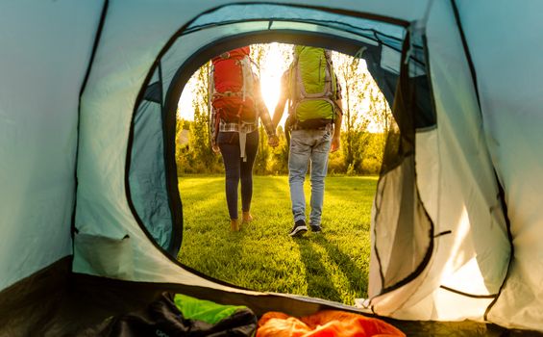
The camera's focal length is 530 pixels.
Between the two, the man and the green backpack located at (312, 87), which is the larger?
the man
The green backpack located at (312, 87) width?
42 centimetres
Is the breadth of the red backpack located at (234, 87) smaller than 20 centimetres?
nope
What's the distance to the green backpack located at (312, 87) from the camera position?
494 centimetres
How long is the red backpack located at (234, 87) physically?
67 centimetres
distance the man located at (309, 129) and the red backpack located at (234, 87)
81 centimetres
